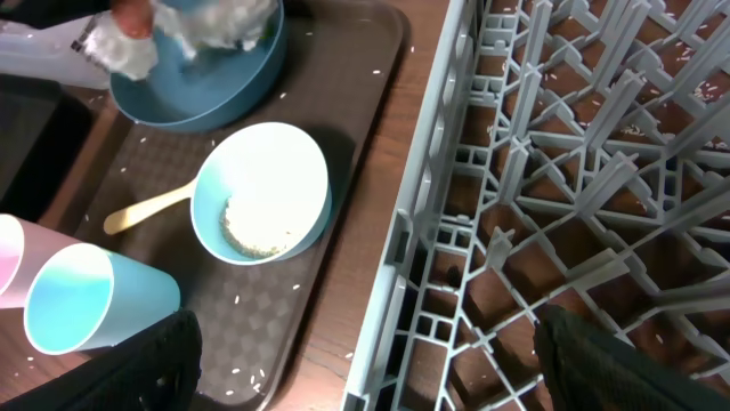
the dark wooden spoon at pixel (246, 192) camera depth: No dark wooden spoon in this image.
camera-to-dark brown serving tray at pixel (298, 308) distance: 29.8 centimeters.
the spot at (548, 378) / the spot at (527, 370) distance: 1.0 centimeters.
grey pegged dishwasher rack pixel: (548, 171)
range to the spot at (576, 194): 26.4 centimeters.
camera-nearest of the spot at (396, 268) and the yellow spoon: The spot at (396, 268).
